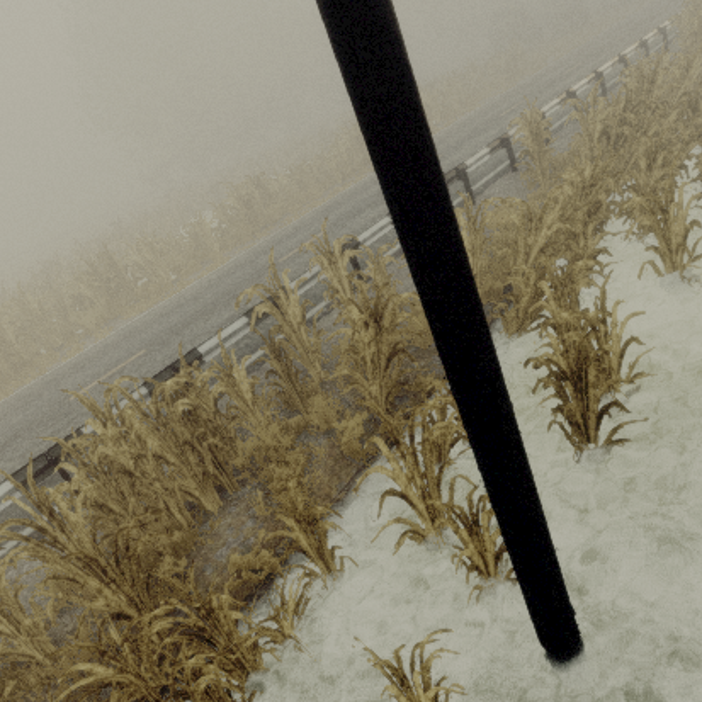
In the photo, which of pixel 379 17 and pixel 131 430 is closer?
pixel 379 17

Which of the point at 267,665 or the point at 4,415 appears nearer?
the point at 267,665

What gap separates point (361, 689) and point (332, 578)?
99 cm

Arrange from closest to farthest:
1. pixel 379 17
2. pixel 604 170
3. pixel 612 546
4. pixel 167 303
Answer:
pixel 379 17
pixel 612 546
pixel 604 170
pixel 167 303

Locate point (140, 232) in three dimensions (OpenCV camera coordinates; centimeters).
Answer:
(-1038, -587, 2751)

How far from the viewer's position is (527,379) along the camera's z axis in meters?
7.29

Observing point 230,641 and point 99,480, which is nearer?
point 230,641

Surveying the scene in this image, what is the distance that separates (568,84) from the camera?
68.1 ft

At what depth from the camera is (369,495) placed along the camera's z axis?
6.04m

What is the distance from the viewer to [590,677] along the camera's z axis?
12.6ft

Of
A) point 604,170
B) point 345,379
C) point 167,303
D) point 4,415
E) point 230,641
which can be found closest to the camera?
point 230,641

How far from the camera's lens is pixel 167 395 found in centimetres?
572

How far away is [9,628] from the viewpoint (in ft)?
16.2

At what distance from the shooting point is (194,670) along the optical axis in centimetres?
383

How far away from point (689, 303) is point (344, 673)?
6591mm

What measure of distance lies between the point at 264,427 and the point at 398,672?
149 inches

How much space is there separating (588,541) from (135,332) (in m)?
11.8

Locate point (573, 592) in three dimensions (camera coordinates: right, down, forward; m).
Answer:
(1.87, 2.02, 4.44)
